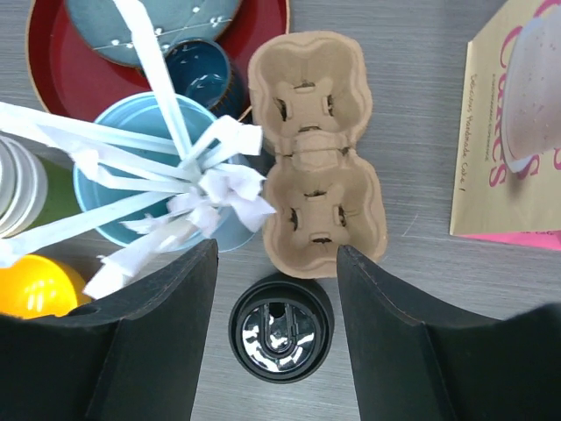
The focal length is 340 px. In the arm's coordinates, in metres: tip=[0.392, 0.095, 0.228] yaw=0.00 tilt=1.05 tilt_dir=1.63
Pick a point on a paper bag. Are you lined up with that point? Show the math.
Paper bag: at (501, 205)
Where the gripper would land if it went straight down: (296, 260)
Error right in the picture ~ 0.163 m
Error up in the picture ~ 0.042 m
Picture right, in the arm's axes = (cos(yaw), sin(yaw)) = (cos(0.00), sin(0.00)) = (1.000, 0.000)
Picture up, in the arm's axes = (-sin(yaw), cos(yaw)) = (0.000, 1.000)
Move = error right * picture right + error up * picture up = 0.163 * (1.000, 0.000) + 0.042 * (0.000, 1.000) = (0.163, 0.042) m
New position = tip + move = (0.392, 0.095) + (0.163, 0.042) = (0.555, 0.137) m
Length of the move = sqrt(0.163**2 + 0.042**2) = 0.168 m
Lined up (within 0.02 m)? 0.168 >= 0.02, so no
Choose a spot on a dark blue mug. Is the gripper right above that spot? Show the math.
Dark blue mug: at (205, 76)
Where the gripper would land if it went straight down: (296, 260)
Error right in the picture ~ -0.099 m
Error up in the picture ~ 0.194 m
Picture right, in the arm's axes = (cos(yaw), sin(yaw)) = (cos(0.00), sin(0.00)) = (1.000, 0.000)
Picture up, in the arm's axes = (-sin(yaw), cos(yaw)) = (0.000, 1.000)
Move = error right * picture right + error up * picture up = -0.099 * (1.000, 0.000) + 0.194 * (0.000, 1.000) = (-0.099, 0.194) m
New position = tip + move = (0.392, 0.095) + (-0.099, 0.194) = (0.293, 0.289) m
Length of the move = sqrt((-0.099)**2 + 0.194**2) = 0.218 m
Lined up (within 0.02 m)? 0.218 >= 0.02, so no
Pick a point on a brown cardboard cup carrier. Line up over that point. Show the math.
Brown cardboard cup carrier: at (310, 96)
Where the gripper would land if it went straight down: (296, 260)
Error right in the picture ~ 0.013 m
Error up in the picture ~ 0.160 m
Picture right, in the arm's axes = (cos(yaw), sin(yaw)) = (cos(0.00), sin(0.00)) = (1.000, 0.000)
Picture up, in the arm's axes = (-sin(yaw), cos(yaw)) = (0.000, 1.000)
Move = error right * picture right + error up * picture up = 0.013 * (1.000, 0.000) + 0.160 * (0.000, 1.000) = (0.013, 0.160) m
New position = tip + move = (0.392, 0.095) + (0.013, 0.160) = (0.405, 0.255) m
Length of the move = sqrt(0.013**2 + 0.160**2) = 0.161 m
Lined up already (within 0.02 m)? 0.161 >= 0.02, so no
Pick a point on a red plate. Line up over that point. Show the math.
Red plate: at (76, 83)
Where the gripper would land if it went straight down: (296, 260)
Error right in the picture ~ -0.260 m
Error up in the picture ~ 0.204 m
Picture right, in the arm's axes = (cos(yaw), sin(yaw)) = (cos(0.00), sin(0.00)) = (1.000, 0.000)
Picture up, in the arm's axes = (-sin(yaw), cos(yaw)) = (0.000, 1.000)
Move = error right * picture right + error up * picture up = -0.260 * (1.000, 0.000) + 0.204 * (0.000, 1.000) = (-0.260, 0.204) m
New position = tip + move = (0.392, 0.095) + (-0.260, 0.204) = (0.132, 0.299) m
Length of the move = sqrt((-0.260)**2 + 0.204**2) = 0.330 m
Lined up already (within 0.02 m)? 0.330 >= 0.02, so no
